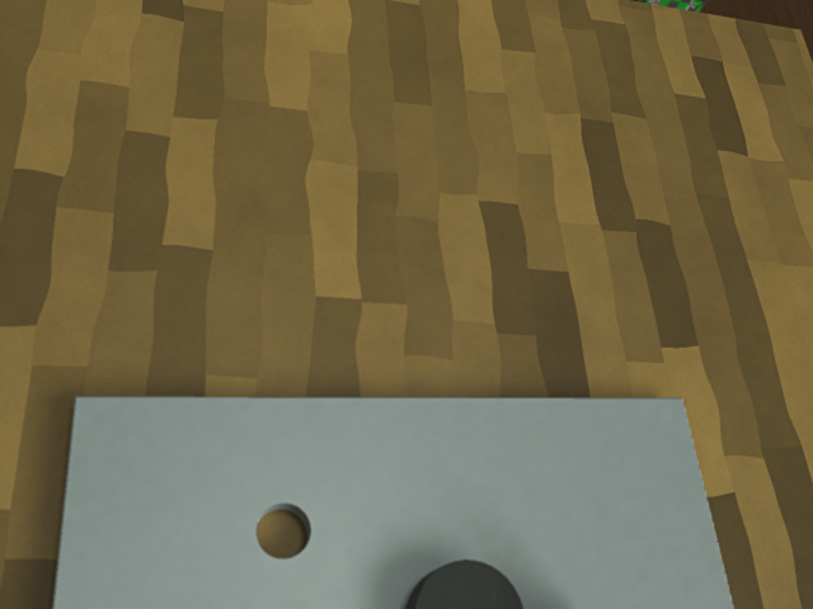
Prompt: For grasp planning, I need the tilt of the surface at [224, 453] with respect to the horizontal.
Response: 0°

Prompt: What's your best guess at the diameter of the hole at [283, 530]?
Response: 0.6 in

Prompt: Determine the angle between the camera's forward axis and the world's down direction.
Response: 30°

